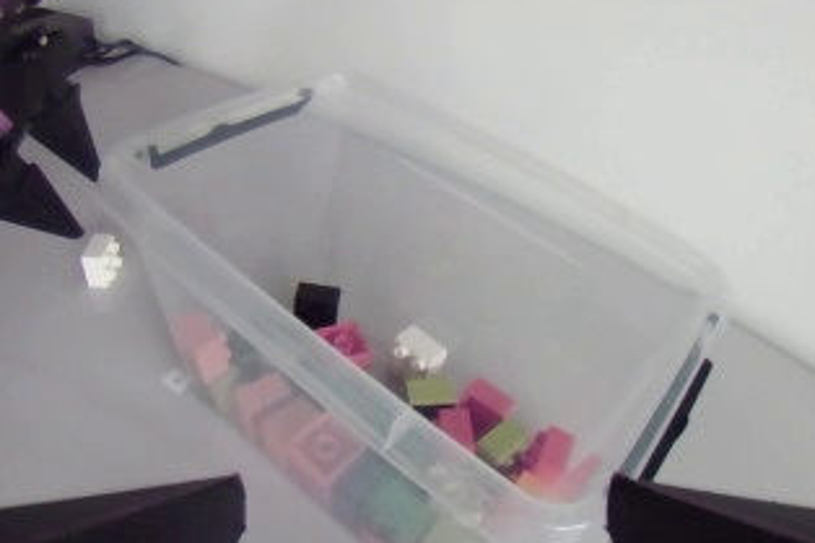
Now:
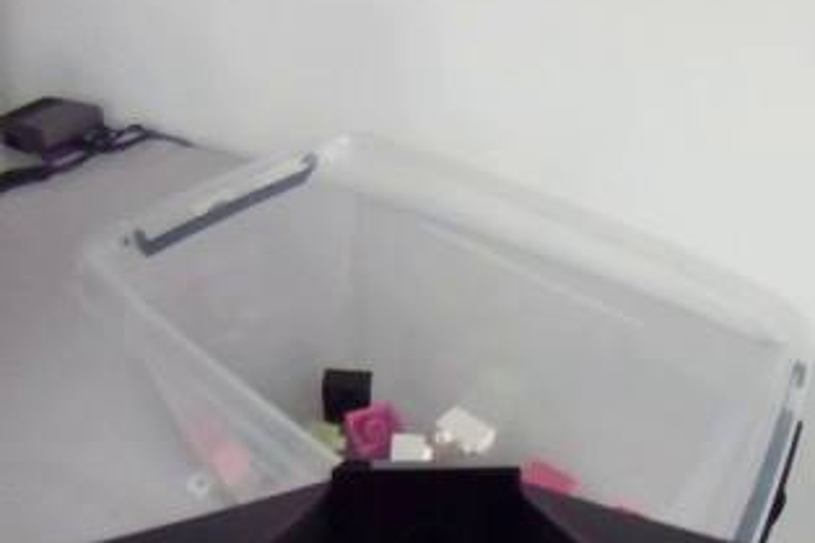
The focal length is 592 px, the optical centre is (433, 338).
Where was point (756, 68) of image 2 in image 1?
[724, 53]
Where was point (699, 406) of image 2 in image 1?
[627, 344]
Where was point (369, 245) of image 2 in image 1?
[349, 174]
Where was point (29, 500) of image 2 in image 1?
[16, 391]
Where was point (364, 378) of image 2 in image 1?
[334, 293]
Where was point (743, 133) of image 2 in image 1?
[704, 110]
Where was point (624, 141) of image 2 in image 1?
[592, 103]
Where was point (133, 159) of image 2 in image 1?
[122, 74]
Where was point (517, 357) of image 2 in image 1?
[472, 285]
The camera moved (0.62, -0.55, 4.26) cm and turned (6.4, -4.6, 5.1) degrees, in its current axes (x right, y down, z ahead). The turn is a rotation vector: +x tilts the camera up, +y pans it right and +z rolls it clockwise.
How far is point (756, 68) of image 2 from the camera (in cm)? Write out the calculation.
Same point in image 1: (724, 53)
Lens distortion: too large to triangulate
Depth ≈ 38.0 cm
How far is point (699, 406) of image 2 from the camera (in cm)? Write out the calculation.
Same point in image 1: (627, 344)
Lens distortion: too large to triangulate
Depth ≈ 26.6 cm
